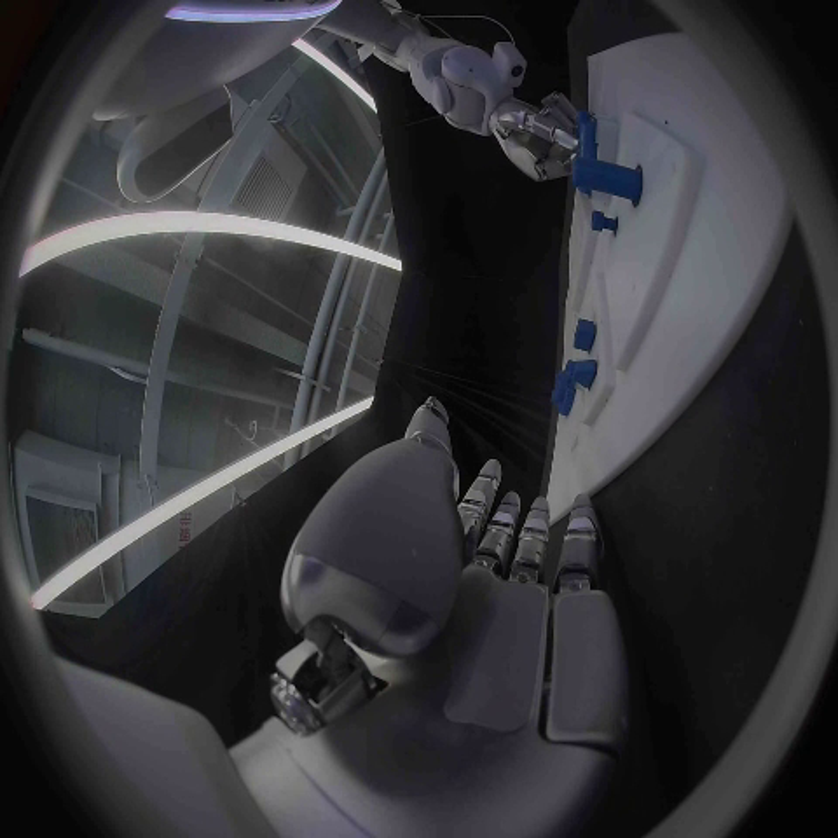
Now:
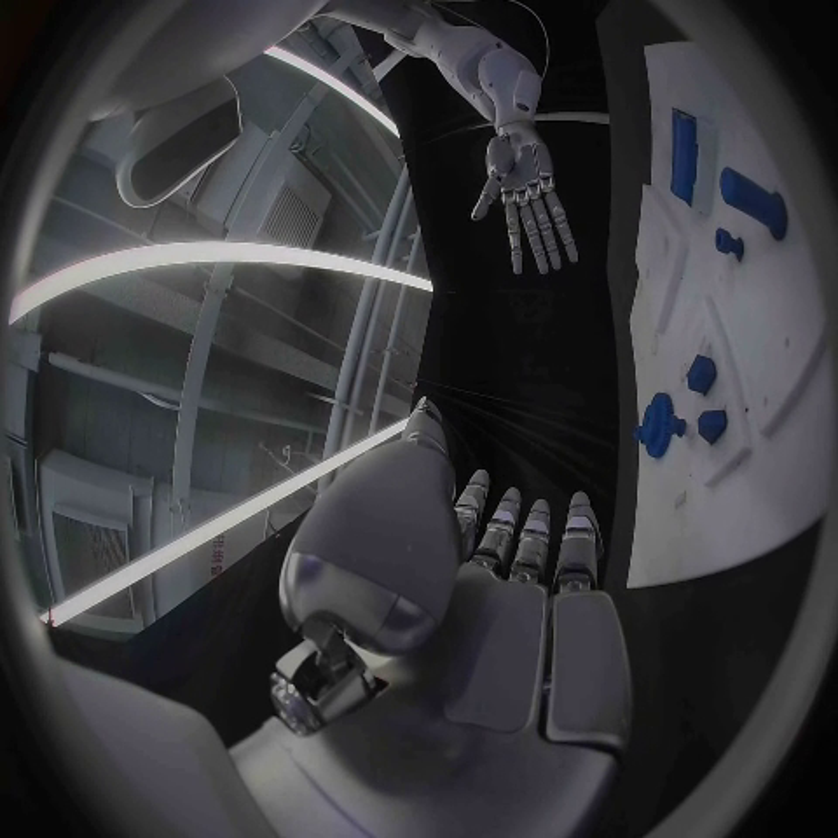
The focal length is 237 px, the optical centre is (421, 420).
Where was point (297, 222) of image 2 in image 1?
[271, 193]
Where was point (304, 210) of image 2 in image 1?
[279, 182]
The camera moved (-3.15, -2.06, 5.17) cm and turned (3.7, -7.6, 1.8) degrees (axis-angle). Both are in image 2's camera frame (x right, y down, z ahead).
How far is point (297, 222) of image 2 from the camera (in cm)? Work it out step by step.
Match in image 1: (271, 193)
Lens distortion: too large to triangulate
Depth ≈ 205.3 cm
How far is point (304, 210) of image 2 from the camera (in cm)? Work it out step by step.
Match in image 1: (279, 182)
Lens distortion: too large to triangulate
Depth ≈ 206.5 cm
